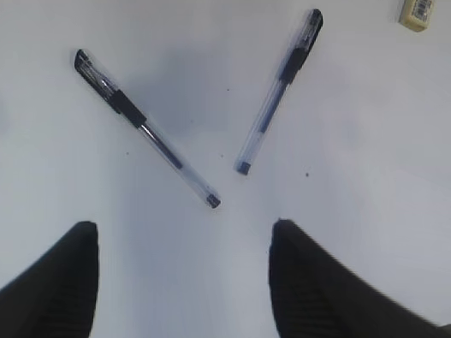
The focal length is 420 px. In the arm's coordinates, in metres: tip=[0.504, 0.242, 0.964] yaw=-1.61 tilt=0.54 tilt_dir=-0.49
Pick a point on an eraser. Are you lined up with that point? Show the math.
Eraser: at (417, 8)
Going straight down, the gripper lands at: (116, 212)
Offset right in the picture ≈ 0.249 m
Offset up in the picture ≈ 0.171 m
Picture right, in the arm's axes = (cos(yaw), sin(yaw)) = (cos(-1.61), sin(-1.61)) = (-0.039, -0.999)
Picture up, in the arm's axes = (-sin(yaw), cos(yaw)) = (0.999, -0.039)
Move = offset right × picture right + offset up × picture up = 0.249 × (-0.039, -0.999) + 0.171 × (0.999, -0.039) = (0.161, -0.255) m
Target = tip + move = (0.504, 0.242) + (0.161, -0.255) = (0.665, -0.013) m
Length of the move = √(0.161² + (-0.255)²) = 0.302 m
Lined up (within 0.02 m)? 0.302 ≥ 0.02, so no
